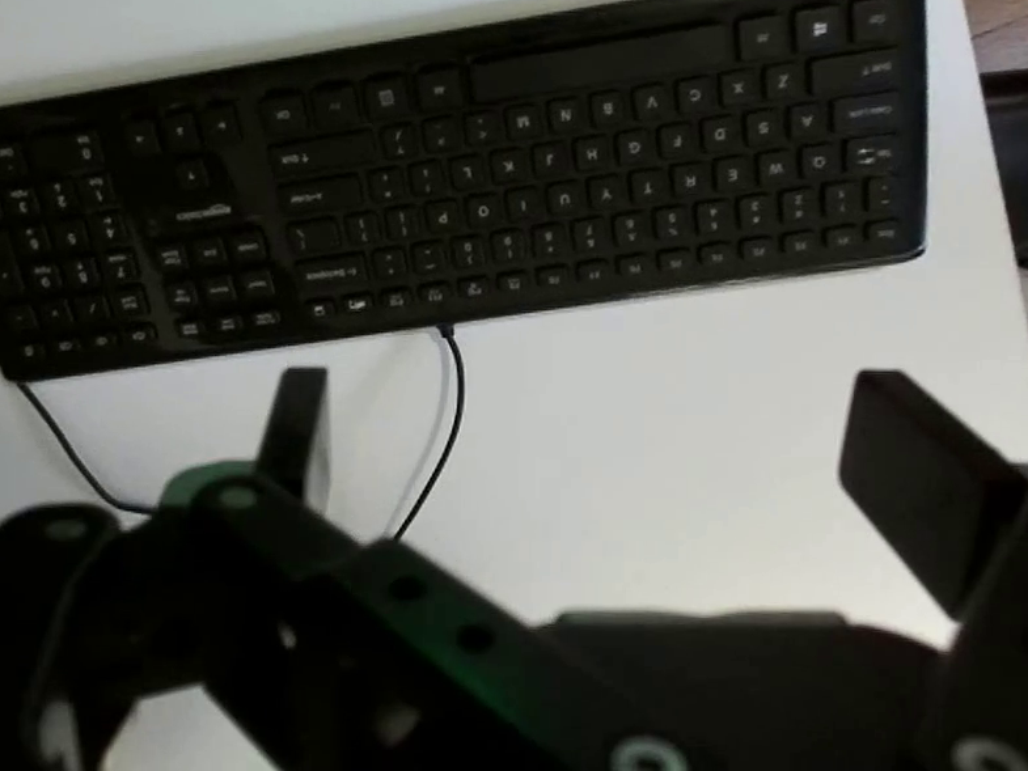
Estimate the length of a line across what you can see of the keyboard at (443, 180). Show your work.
Physical size: about 13.5 cm
Endpoints: (420, 35), (466, 320)
Size in the image = sqrt((466 - 420)^2 + (320 - 35)^2) = 289 px
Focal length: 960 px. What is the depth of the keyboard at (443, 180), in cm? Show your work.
Distance from the camera = focal length * physical size / size in the image = 960 * 13.5 / 289 = 44.8 cm
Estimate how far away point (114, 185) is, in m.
0.451
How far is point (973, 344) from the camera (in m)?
0.481
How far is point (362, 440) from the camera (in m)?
0.520
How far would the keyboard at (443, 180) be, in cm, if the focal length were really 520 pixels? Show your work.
Distance from the camera = focal length * physical size / size in the image = 520 * 13.5 / 289 = 24.3 cm
